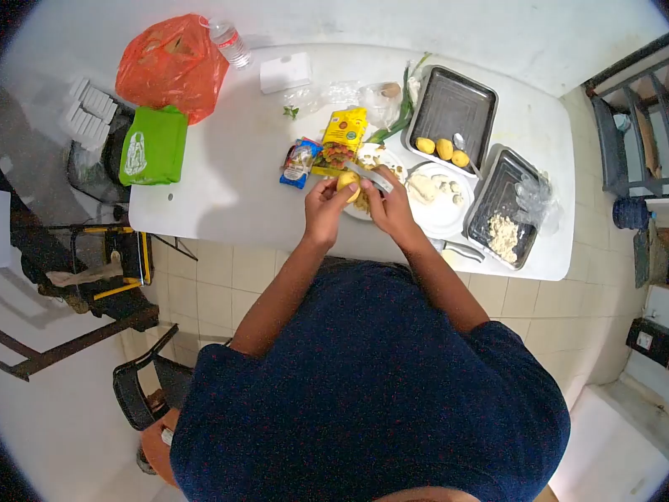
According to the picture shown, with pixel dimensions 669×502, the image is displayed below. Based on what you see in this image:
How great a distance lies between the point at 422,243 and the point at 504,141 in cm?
56.8

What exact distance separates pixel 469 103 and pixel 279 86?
635mm

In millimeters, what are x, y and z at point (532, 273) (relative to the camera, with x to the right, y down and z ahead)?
(647, 76, 655)

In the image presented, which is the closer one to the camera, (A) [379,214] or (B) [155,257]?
(A) [379,214]

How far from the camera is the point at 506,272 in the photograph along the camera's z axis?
662 mm

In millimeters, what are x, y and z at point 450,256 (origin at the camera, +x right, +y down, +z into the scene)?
(342, 17, 703)

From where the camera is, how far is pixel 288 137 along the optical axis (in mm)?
748

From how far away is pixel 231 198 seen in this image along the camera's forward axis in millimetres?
780

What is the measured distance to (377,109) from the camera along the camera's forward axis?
2.312 feet

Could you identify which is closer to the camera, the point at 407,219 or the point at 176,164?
the point at 407,219

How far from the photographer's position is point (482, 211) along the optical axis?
694 millimetres

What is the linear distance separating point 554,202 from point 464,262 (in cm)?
40.7

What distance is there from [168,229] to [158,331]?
4.356 feet

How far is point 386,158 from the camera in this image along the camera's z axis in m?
0.715

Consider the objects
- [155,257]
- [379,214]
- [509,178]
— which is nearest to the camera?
[379,214]

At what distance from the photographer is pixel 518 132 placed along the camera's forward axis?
2.093 ft

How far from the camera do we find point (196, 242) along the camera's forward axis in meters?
1.541

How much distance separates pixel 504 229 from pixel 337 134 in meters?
0.587

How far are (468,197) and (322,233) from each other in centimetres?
49.9

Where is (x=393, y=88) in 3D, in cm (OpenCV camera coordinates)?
(17.2, -48.3, 64.1)

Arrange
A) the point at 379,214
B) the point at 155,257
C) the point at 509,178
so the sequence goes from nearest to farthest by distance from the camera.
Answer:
the point at 379,214, the point at 509,178, the point at 155,257

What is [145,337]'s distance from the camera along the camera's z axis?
1.619m

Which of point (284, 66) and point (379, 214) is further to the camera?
point (284, 66)
